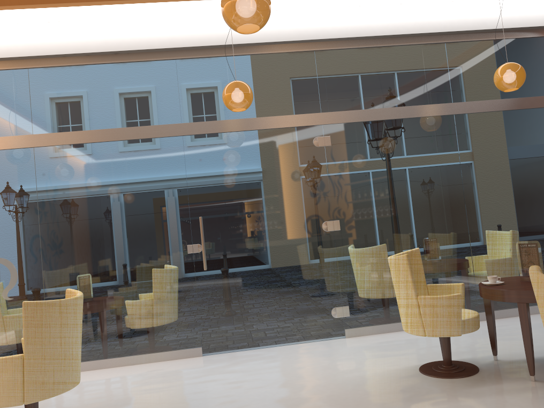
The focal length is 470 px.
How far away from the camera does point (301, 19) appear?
559 cm

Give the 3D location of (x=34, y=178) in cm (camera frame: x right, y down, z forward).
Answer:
(-263, -29, 525)

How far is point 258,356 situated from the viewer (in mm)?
5056

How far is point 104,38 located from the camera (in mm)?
5343

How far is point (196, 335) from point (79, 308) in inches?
81.8

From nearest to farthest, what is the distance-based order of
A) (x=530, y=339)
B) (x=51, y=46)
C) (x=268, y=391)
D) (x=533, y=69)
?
(x=530, y=339)
(x=268, y=391)
(x=51, y=46)
(x=533, y=69)

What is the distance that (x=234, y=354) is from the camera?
5.25 m

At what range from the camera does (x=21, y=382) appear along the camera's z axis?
121 inches

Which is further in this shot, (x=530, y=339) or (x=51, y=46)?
(x=51, y=46)

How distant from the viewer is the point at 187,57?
5.50 meters

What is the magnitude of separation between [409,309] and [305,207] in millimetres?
1986

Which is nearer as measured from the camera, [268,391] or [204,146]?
[268,391]

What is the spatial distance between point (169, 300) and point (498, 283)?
11.0ft

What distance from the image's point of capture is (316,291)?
548cm

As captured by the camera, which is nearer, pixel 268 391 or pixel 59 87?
pixel 268 391

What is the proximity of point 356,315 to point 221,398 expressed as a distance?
2176 mm

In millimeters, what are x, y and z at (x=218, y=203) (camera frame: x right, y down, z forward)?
(-615, -9, 5430)

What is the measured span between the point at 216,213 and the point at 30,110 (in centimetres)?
237

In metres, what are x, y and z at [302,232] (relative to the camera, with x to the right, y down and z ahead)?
(0.36, 0.33, 5.51)

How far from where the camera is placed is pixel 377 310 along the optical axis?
553 cm

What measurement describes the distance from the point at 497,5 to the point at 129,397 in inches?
236

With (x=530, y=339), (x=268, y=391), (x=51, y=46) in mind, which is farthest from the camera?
(x=51, y=46)

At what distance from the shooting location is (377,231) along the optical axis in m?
5.60
